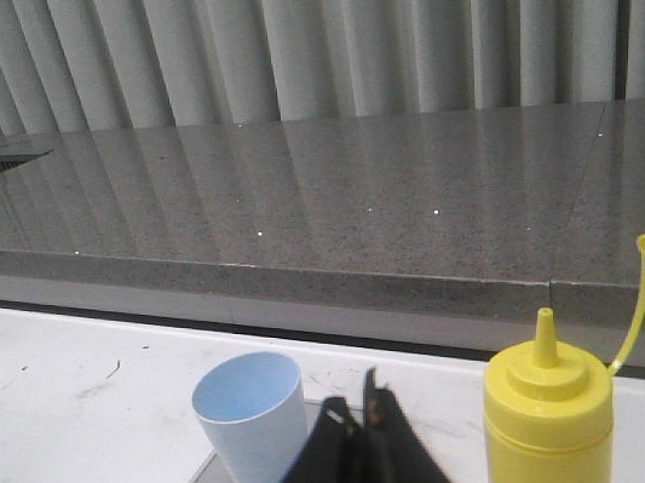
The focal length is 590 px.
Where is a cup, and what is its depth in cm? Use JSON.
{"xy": [247, 400], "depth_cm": 43.5}
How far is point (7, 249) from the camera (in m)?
0.810
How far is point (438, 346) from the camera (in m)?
0.622
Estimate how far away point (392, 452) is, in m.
0.089
